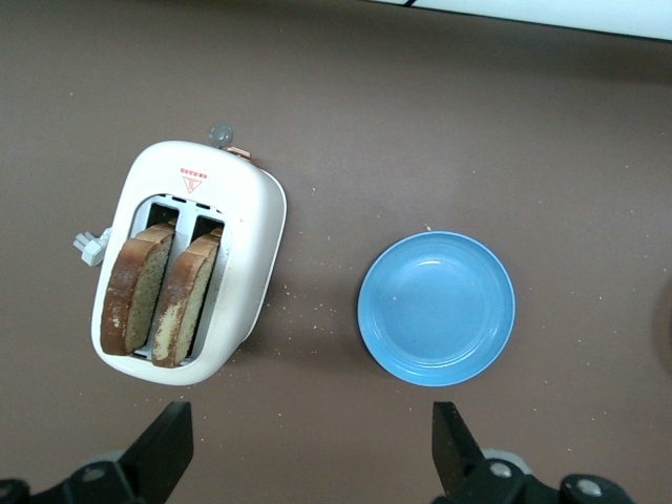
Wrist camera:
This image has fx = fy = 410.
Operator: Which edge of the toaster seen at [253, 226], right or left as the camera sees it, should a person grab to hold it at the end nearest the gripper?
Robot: right
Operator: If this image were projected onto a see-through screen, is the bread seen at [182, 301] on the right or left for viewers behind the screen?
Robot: right
